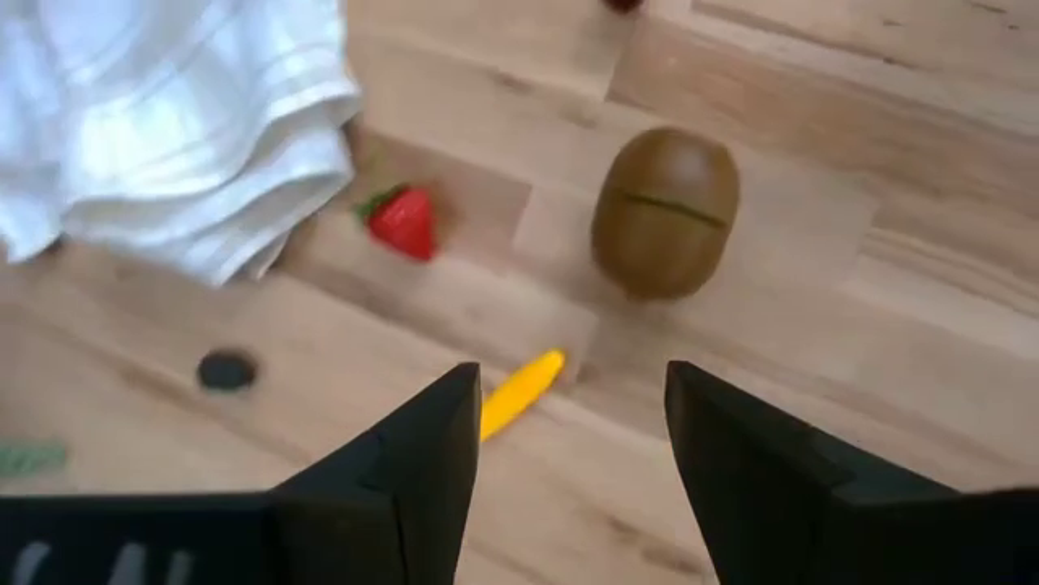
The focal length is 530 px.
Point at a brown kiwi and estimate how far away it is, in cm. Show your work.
Location: (664, 212)
Edges: (636, 298), (691, 133)
Apparent size = √((691 - 636)² + (298 - 133)²) = 174 px
Physical size ≈ 6.4 cm
Depth = focal length × physical size / apparent size = 530 × 6.4 / 174 = 19.5 cm
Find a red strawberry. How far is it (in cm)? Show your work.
Location: (403, 221)
Edges: (364, 224), (434, 221)
Apparent size = √((434 - 364)² + (224 - 221)²) = 70 px
Physical size ≈ 3.1 cm
Depth = focal length × physical size / apparent size = 530 × 3.1 / 70 = 23.5 cm
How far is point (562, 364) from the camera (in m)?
0.245
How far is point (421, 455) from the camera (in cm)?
6.7
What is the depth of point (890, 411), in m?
0.213
